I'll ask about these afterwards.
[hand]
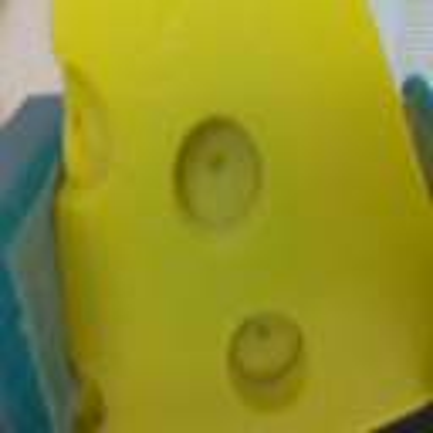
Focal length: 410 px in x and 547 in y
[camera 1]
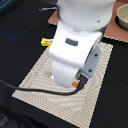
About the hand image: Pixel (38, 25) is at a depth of 21.7cm.
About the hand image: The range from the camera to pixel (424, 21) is 23.6cm.
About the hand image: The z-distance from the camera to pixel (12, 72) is 22.5cm.
